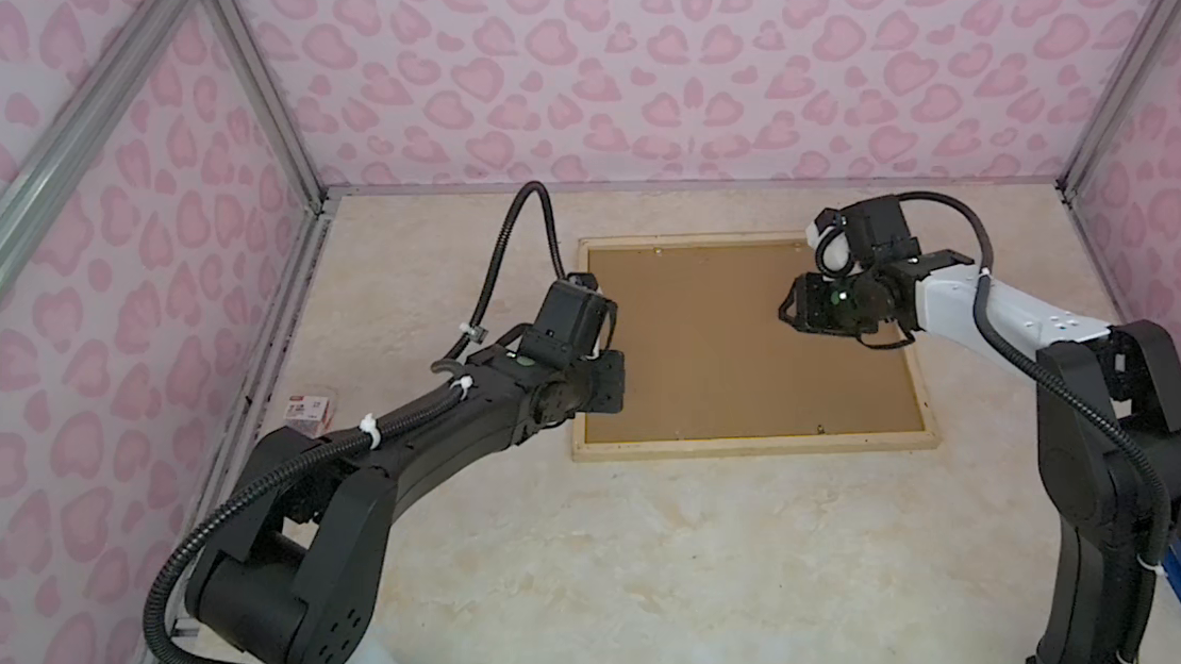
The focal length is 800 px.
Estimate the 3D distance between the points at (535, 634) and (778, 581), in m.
0.263
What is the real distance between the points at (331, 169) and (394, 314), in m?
0.307
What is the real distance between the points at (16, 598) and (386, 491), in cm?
50.3
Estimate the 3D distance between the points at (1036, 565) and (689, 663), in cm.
39.4
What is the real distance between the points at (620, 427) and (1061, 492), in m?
0.512
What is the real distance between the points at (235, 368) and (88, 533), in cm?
30.1
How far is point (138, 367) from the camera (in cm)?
87.6
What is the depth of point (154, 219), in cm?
90.4
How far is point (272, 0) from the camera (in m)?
1.018
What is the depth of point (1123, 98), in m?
1.111
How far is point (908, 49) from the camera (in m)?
1.085
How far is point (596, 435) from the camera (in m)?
0.952
